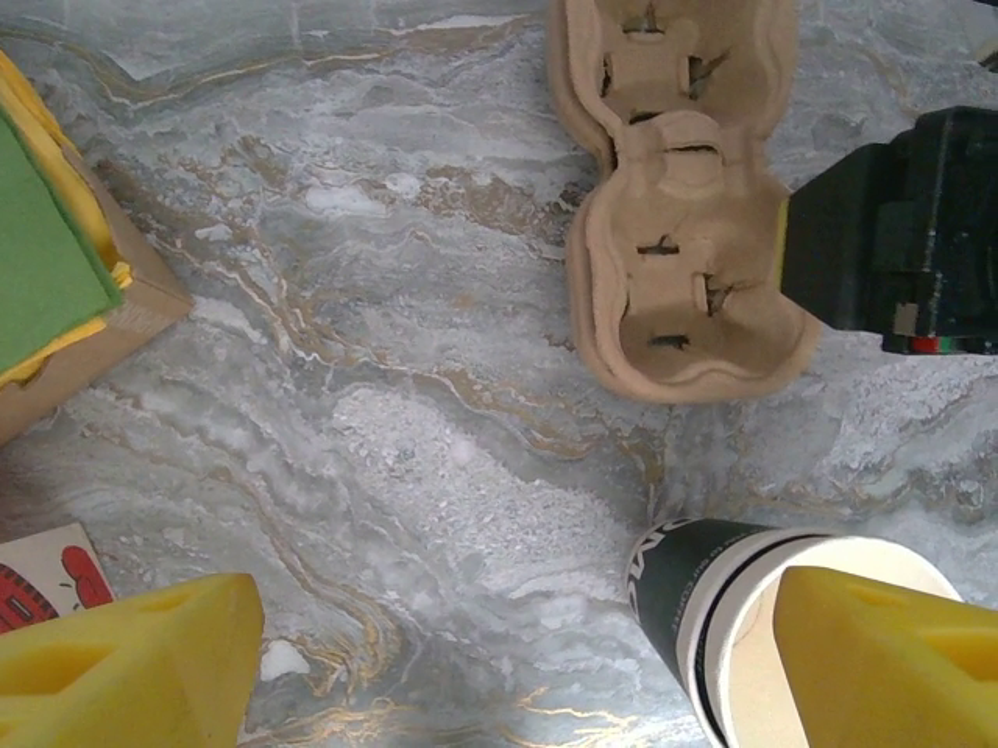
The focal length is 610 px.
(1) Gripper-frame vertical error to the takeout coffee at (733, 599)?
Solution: down by 7.2 centimeters
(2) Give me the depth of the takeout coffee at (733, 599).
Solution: approximately 18.8 centimeters
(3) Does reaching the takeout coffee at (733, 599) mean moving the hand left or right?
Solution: right
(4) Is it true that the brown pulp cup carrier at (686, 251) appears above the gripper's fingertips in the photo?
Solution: yes
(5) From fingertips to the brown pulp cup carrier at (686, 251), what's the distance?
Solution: approximately 23.8 centimeters
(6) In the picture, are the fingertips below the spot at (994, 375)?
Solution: yes
